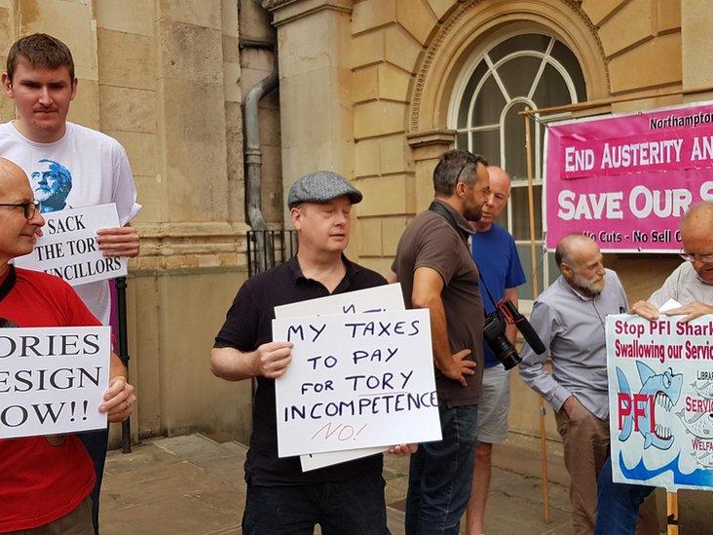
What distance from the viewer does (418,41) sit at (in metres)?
7.68

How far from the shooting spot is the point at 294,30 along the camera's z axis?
878cm

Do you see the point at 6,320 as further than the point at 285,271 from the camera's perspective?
No

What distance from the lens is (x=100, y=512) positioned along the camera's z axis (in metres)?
5.34

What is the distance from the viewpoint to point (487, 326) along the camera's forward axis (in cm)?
390

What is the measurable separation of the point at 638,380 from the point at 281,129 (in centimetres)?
646

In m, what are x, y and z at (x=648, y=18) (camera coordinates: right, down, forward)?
(2.27, -1.94, 5.80)

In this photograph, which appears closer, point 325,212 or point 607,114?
point 325,212

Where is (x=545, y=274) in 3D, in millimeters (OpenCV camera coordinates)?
(1738, 63, 6895)

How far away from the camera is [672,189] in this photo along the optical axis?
525 cm

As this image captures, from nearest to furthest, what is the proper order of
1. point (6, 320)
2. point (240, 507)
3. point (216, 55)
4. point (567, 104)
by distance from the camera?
1. point (6, 320)
2. point (240, 507)
3. point (567, 104)
4. point (216, 55)

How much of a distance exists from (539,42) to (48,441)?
591cm

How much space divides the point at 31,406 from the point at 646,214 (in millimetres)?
4485

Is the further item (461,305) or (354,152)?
(354,152)

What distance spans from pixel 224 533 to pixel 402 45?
5153mm

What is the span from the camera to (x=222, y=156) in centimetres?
818

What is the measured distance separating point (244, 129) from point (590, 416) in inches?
239

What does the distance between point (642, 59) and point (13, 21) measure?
538 cm

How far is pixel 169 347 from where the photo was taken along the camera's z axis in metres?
7.61

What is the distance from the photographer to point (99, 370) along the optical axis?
228 centimetres

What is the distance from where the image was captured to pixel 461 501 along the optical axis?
11.8 feet

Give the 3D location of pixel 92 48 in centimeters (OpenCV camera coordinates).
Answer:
(-246, -205, 725)

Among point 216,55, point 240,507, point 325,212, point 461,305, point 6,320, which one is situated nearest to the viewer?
point 6,320
